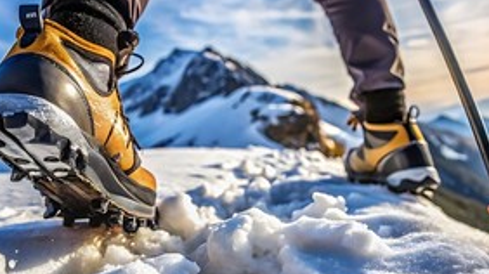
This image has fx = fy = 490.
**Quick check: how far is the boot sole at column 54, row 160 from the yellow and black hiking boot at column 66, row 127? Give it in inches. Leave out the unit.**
1.4

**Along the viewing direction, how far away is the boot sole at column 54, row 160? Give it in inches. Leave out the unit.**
19.2

